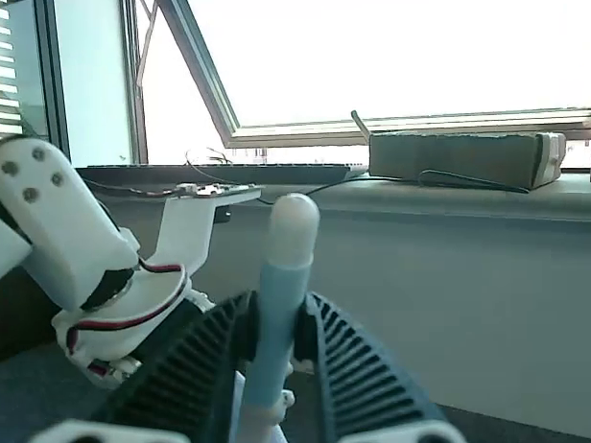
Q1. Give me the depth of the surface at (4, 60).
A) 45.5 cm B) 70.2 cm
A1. B

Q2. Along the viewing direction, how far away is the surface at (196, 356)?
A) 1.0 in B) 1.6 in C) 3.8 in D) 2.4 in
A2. C

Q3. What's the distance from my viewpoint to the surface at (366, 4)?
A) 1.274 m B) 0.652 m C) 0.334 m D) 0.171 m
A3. B

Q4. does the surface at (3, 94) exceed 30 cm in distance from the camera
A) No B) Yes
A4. B

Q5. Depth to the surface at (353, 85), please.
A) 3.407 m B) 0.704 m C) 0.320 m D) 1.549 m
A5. B

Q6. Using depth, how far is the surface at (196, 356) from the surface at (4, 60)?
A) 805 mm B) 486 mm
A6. A

